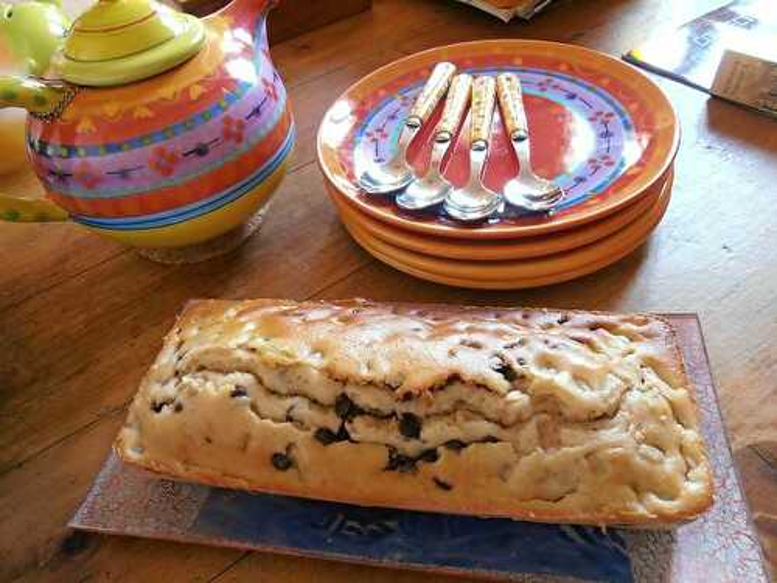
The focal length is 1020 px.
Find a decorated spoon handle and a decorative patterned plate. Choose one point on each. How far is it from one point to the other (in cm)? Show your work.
Decorated spoon handle: at (482, 109), depth ≈ 61.8 cm
Decorative patterned plate: at (564, 128), depth ≈ 61.7 cm
Offset across the image ≈ 5.1 cm
Depth offset = 61.8 - 61.7 = 0.1 cm
Straight-line distance = sqrt(offset across the image^2 + depth offset^2) = sqrt(5.1^2 + 0.1^2) = 5.1 cm
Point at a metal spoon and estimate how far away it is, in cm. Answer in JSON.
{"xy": [479, 143], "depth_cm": 59.3}
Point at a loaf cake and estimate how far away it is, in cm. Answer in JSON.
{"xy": [428, 408], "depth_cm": 46.5}
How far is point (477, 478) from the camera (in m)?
0.456
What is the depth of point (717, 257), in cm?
56.8
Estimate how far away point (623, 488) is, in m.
0.446
